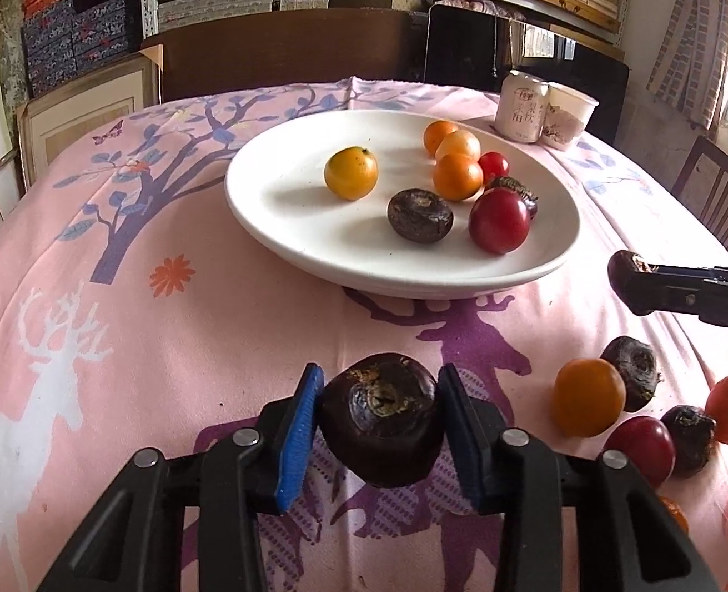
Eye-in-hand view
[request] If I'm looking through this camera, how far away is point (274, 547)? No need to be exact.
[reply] 10cm
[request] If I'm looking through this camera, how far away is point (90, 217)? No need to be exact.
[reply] 23cm
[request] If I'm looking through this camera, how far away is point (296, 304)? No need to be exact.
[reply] 18cm
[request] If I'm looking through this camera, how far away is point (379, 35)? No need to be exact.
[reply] 87cm
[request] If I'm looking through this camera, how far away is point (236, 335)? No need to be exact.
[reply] 16cm
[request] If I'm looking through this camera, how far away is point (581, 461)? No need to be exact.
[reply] 7cm
